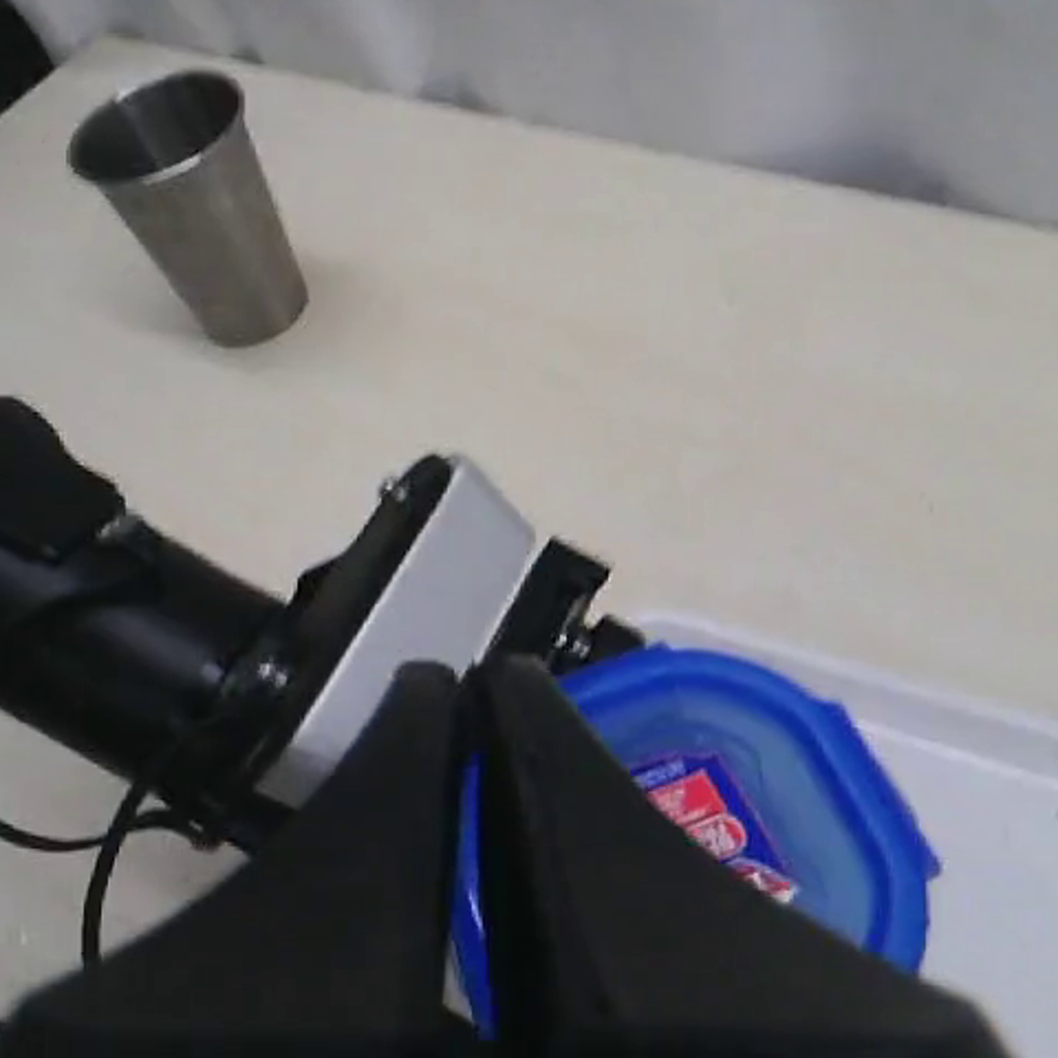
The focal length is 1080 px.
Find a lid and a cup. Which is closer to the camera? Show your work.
Lid: at (787, 772), depth ~ 21.4 cm
Cup: at (199, 203), depth ~ 51.6 cm
Compare the depths: 21.4 < 51.6
Answer: lid
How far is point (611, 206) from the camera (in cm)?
59.6
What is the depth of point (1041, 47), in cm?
46.2
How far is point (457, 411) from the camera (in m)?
0.529
